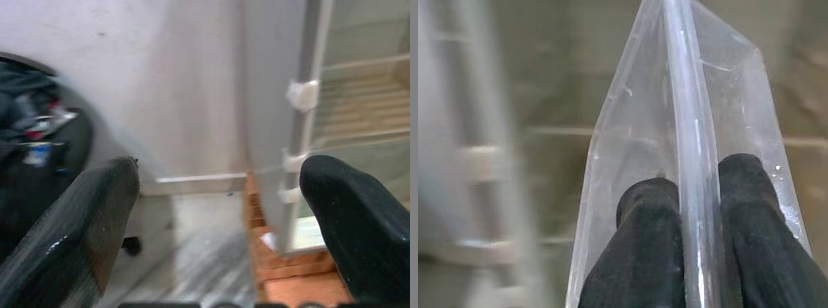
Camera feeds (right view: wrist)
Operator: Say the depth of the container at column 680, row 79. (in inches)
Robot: 3.8
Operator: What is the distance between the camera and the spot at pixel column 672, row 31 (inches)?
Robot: 4.3
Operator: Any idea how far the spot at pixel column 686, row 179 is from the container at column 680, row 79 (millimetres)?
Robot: 27
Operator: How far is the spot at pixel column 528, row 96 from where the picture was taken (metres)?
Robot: 0.450
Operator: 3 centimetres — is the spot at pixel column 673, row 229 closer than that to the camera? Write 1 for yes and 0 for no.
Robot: 0
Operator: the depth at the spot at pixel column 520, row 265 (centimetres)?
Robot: 52.9
